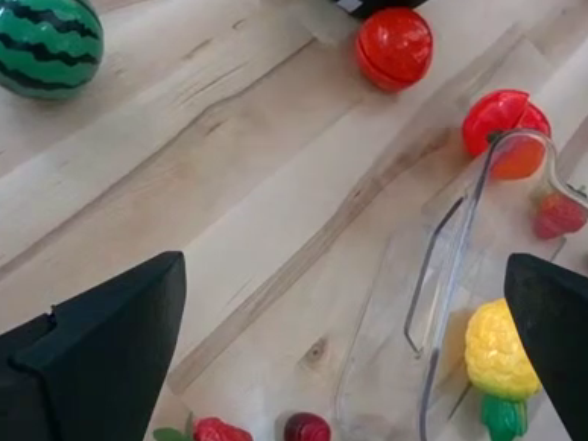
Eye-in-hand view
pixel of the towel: Not found
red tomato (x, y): (395, 46)
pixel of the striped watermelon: (35, 34)
